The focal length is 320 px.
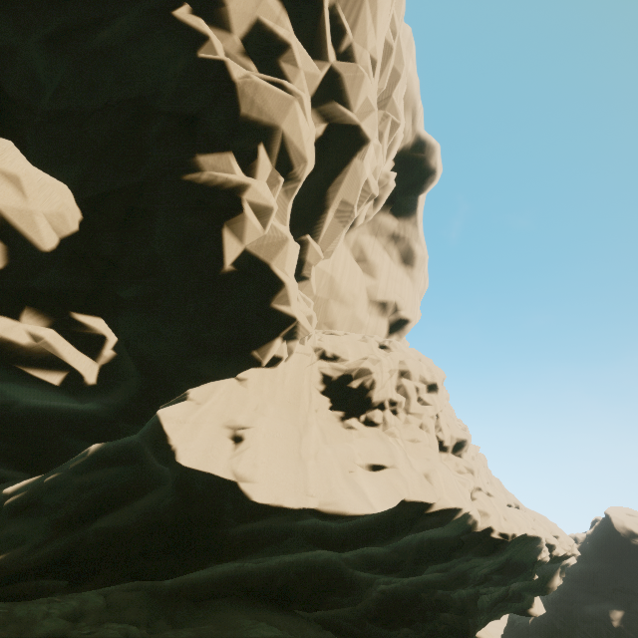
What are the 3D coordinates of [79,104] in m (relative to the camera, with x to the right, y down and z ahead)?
(-8.01, -7.18, 10.66)

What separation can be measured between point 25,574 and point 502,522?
15.1m

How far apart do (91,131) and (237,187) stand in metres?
4.61

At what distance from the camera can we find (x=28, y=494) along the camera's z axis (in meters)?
7.60

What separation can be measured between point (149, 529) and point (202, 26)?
1422cm

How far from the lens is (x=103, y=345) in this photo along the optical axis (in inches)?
364

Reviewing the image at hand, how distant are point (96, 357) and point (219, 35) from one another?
37.1 ft

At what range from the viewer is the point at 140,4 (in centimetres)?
1023

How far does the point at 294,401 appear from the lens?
11.6m

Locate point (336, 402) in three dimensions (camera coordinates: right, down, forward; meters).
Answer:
(0.71, 3.40, 13.02)

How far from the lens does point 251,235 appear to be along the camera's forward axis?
36.8 ft

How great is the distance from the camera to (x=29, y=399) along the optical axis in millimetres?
9938

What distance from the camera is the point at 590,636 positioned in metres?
41.9

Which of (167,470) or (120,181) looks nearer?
(167,470)

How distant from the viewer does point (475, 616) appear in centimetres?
1736

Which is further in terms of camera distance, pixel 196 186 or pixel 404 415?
pixel 404 415

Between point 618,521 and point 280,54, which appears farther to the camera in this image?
point 618,521

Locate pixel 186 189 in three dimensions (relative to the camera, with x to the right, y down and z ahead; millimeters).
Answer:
(-4280, -4183, 10336)

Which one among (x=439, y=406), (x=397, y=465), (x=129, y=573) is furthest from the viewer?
(x=439, y=406)

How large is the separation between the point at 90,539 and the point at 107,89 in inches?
508

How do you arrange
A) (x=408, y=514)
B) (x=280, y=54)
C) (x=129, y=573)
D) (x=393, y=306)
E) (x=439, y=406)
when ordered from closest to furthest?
(x=129, y=573) → (x=408, y=514) → (x=280, y=54) → (x=439, y=406) → (x=393, y=306)

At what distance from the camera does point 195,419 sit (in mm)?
8102

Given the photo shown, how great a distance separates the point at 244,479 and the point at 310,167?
12117 millimetres
